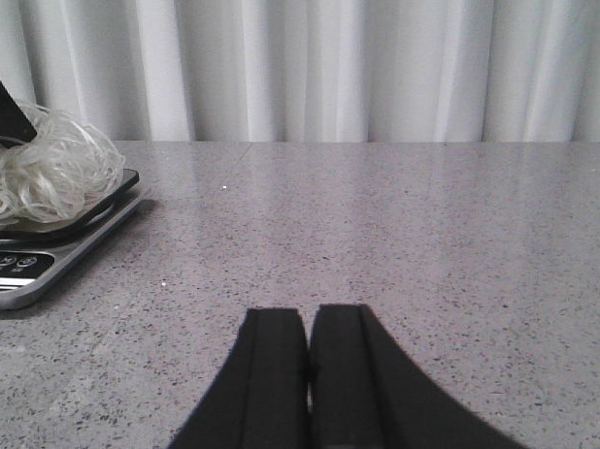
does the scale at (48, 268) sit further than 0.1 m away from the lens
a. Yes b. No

a.

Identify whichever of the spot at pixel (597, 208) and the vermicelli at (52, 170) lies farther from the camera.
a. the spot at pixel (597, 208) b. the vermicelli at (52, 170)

a.

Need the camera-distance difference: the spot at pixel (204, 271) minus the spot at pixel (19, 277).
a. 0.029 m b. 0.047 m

b.

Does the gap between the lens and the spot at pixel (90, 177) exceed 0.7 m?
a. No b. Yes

a.

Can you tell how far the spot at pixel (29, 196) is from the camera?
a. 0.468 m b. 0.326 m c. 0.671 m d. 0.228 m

b.

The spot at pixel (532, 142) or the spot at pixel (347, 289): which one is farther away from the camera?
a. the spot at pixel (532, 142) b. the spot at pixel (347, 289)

a.

